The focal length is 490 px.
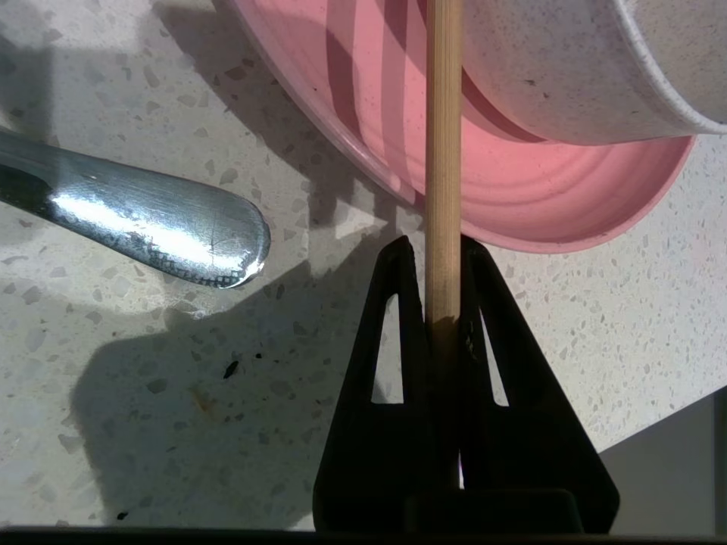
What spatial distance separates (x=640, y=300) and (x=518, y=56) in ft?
0.459

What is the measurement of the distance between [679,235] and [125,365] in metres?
0.235

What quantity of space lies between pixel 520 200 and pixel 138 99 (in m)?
0.111

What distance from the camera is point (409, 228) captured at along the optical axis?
5.63 inches

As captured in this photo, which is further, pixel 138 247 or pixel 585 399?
pixel 585 399

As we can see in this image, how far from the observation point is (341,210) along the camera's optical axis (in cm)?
13.2

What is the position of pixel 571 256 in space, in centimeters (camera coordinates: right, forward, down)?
(7.9, 18.3, -0.6)

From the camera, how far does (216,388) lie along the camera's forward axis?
116 millimetres

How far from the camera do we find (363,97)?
0.130 metres

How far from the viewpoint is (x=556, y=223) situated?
0.149 metres

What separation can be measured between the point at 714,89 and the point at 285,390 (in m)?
0.152

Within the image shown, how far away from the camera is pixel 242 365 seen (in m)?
0.118

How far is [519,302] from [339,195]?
0.078 metres

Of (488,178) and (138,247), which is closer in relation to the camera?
(138,247)

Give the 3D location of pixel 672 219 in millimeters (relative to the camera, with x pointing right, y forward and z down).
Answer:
(143, 221, -24)

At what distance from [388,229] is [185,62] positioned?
65 mm

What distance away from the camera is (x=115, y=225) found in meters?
0.101

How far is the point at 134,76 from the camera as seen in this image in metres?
0.105

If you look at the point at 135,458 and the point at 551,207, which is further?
the point at 551,207

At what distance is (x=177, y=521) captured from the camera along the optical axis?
0.112 meters

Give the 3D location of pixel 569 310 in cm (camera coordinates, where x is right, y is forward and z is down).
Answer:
(7.8, 18.3, 1.5)
